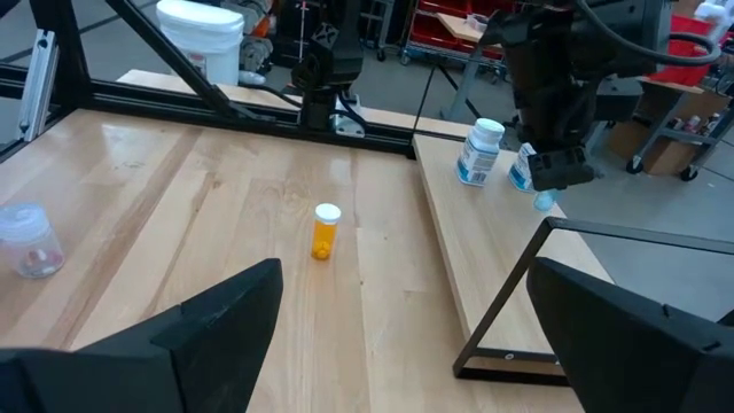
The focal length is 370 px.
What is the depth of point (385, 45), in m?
4.470
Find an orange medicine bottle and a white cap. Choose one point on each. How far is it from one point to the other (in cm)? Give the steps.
Orange medicine bottle: pixel (327, 210), depth ~ 38.3 cm
White cap: pixel (24, 221), depth ~ 29.6 cm
Gap across the image ~ 23.6 cm
Depth gap = 38.3 - 29.6 = 8.7 cm
Total distance = sqrt(gap across the image**2 + depth gap**2) = sqrt(23.6**2 + 8.7**2) = 25.2 cm
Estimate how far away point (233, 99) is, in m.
0.673
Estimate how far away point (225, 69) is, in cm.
223.3
